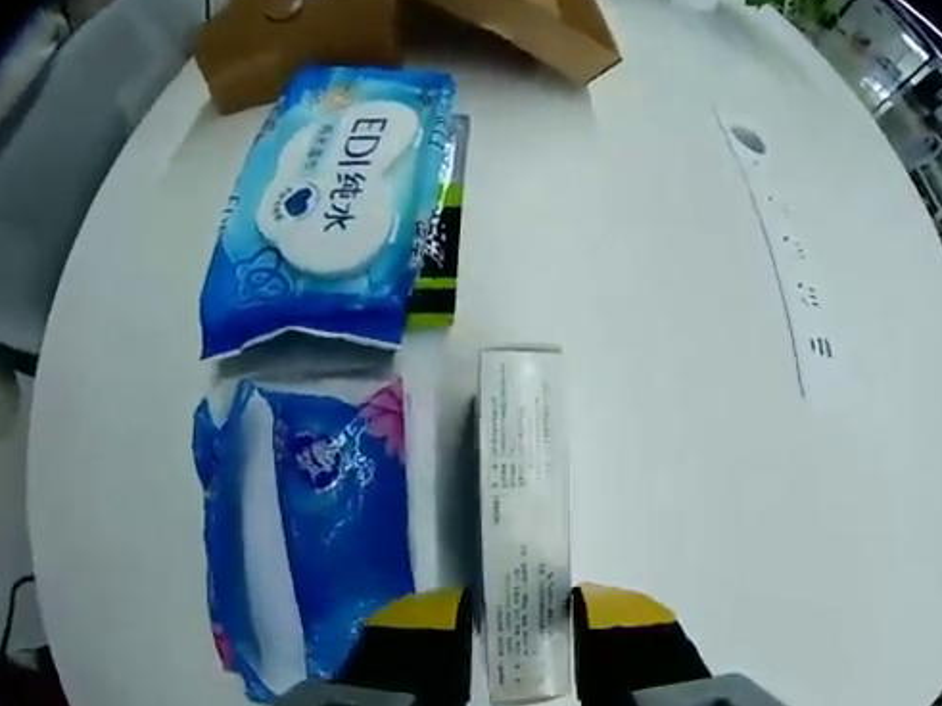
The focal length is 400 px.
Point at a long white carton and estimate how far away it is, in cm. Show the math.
Pixel: (524, 515)
Edge pixels: (480, 527), (569, 525)
Size in pixels = √((569 − 480)² + (527 − 525)²) = 89 px
True size ≈ 2.7 cm
Distance from the camera = focal length × true size / size in pixels = 400 × 2.7 / 89 = 12.1 cm
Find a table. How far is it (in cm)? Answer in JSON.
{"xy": [710, 419], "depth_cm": 20.5}
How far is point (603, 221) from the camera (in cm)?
21.7
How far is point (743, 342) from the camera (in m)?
0.219
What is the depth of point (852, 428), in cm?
22.9
